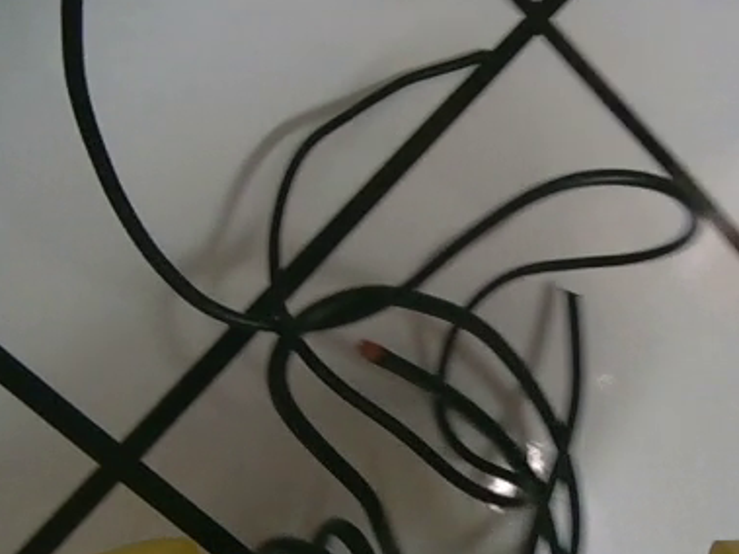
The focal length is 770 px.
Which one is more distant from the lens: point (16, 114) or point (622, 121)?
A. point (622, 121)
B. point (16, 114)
A.
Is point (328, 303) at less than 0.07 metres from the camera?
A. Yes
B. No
B.
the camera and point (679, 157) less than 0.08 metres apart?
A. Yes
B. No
B.
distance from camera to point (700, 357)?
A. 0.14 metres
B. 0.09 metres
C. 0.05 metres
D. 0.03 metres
A.
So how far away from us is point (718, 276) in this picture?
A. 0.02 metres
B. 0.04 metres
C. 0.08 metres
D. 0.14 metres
D.
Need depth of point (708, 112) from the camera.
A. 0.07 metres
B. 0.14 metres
B.
